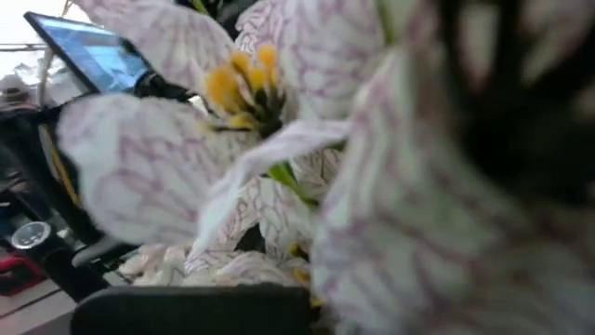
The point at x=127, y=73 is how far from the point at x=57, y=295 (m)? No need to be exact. 2.8 m
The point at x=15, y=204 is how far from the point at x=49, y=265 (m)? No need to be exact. 2.8 m
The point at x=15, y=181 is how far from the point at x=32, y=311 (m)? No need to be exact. 1.2 m
